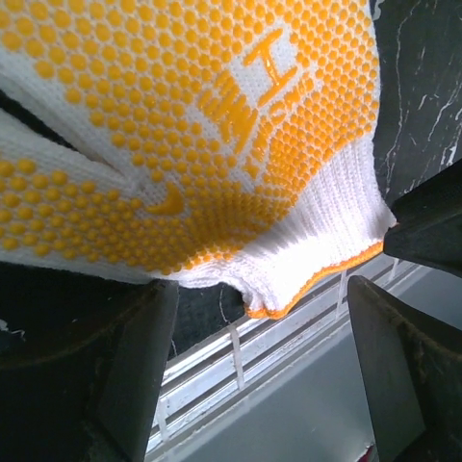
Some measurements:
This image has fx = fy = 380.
forward gripper travel left to the yellow-palmed glove ... 1.4cm
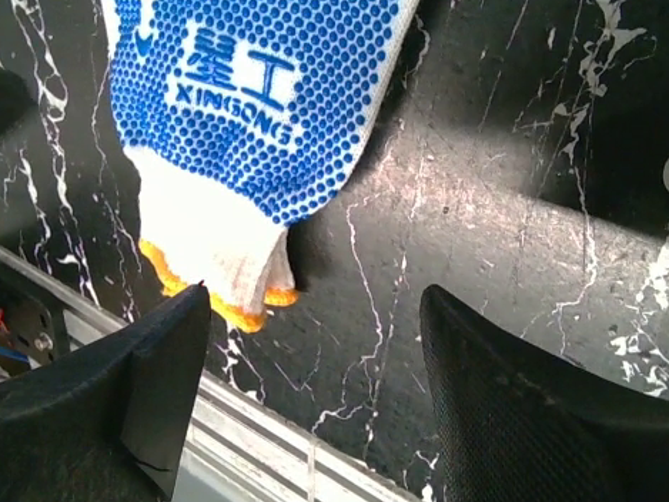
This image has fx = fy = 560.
forward gripper travel left to the glove ... 8.5cm
